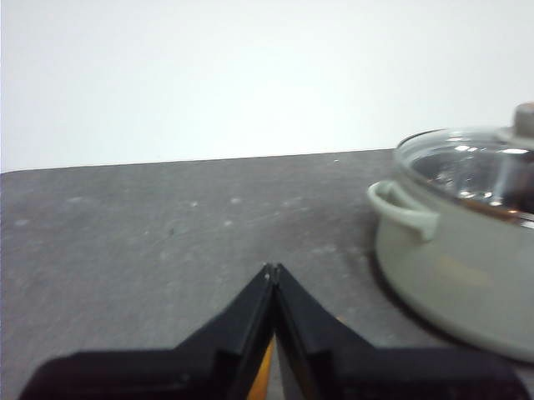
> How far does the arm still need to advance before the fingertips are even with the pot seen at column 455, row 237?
Roughly 15.6 centimetres.
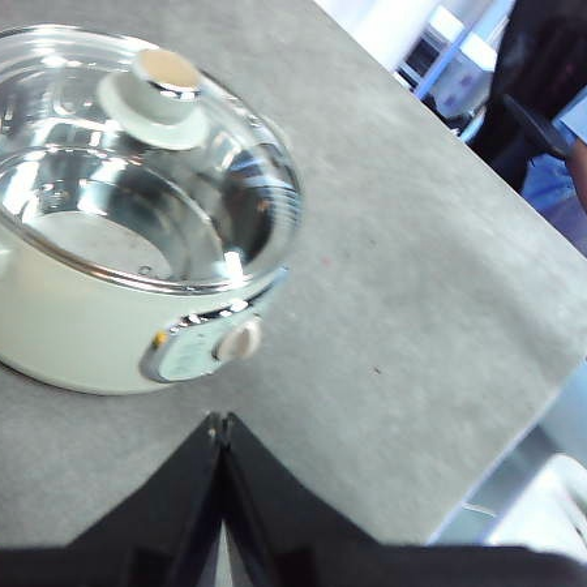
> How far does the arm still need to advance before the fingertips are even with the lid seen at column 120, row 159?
Roughly 36.4 centimetres.
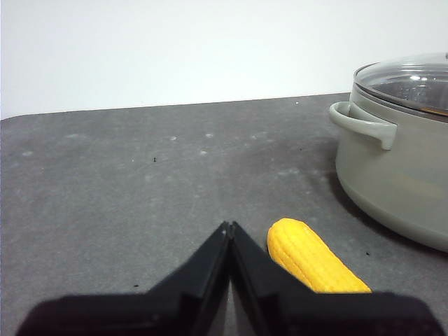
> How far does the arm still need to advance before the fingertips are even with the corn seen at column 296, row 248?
Roughly 10.9 centimetres.
